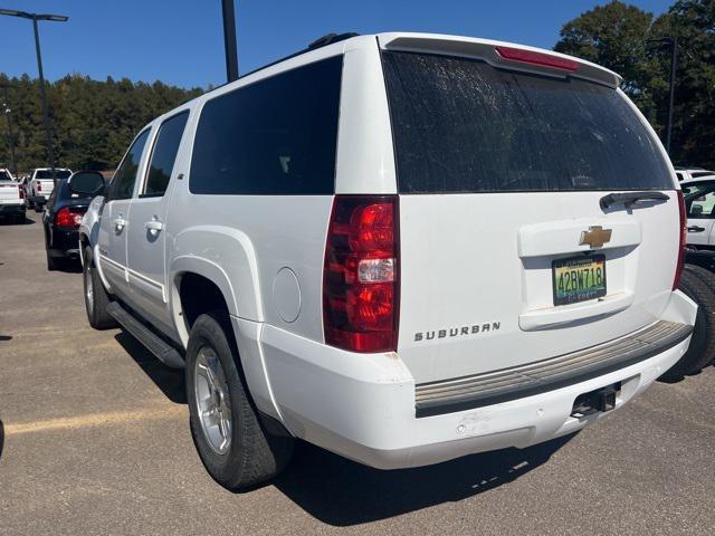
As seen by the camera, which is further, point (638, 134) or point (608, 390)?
point (638, 134)

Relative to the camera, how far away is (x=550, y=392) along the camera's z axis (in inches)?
89.4

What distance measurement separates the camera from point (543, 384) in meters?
2.25

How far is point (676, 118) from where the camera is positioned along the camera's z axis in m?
35.0

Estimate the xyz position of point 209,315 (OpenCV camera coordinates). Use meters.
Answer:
(-0.74, 0.24, 2.90)

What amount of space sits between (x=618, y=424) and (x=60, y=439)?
3.44m

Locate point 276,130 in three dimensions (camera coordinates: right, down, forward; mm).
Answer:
(-355, -605, 2559)

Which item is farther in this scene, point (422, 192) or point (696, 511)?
point (696, 511)

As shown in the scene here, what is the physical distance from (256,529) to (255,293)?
109cm

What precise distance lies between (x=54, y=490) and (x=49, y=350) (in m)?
2.81

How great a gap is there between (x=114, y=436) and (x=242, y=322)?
5.59ft

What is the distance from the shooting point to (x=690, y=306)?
9.89 ft

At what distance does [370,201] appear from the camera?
197cm

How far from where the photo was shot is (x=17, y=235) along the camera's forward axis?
16875 mm

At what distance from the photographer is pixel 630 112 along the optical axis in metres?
3.05

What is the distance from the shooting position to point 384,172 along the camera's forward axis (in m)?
1.99

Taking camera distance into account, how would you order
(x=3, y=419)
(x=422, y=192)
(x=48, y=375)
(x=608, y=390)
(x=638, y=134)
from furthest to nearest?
(x=48, y=375)
(x=3, y=419)
(x=638, y=134)
(x=608, y=390)
(x=422, y=192)

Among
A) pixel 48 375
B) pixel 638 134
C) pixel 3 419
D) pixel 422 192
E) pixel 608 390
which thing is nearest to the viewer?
pixel 422 192

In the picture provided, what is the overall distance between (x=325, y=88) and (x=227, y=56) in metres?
4.68

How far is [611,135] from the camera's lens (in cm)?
281

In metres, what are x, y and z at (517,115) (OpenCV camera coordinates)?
(0.67, -0.63, 2.43)

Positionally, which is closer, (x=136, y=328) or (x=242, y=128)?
(x=242, y=128)

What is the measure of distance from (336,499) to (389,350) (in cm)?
122
